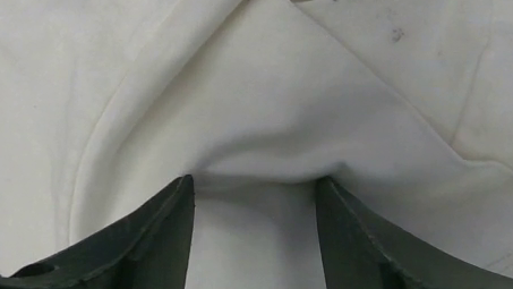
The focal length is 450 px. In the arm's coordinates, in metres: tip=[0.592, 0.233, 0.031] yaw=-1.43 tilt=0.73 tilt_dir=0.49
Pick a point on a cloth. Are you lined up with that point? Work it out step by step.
Cloth: pixel (160, 39)
Spot straight below the gripper: (255, 183)
Error right in the picture ≈ -0.028 m
Error up in the picture ≈ 0.047 m
Picture right, in the arm's axes = (cos(yaw), sin(yaw)) = (cos(-1.43), sin(-1.43)) = (0.140, -0.990)
Picture up, in the arm's axes = (-sin(yaw), cos(yaw)) = (0.990, 0.140)
Move = error right · picture right + error up · picture up = -0.028 · (0.140, -0.990) + 0.047 · (0.990, 0.140) = (0.043, 0.034) m
New position = tip + move = (0.592, 0.233) + (0.043, 0.034) = (0.635, 0.267) m
Length of the move = √(0.043² + 0.034²) = 0.055 m
Lined up (within 0.02 m)? 0.055 ≥ 0.02, so no
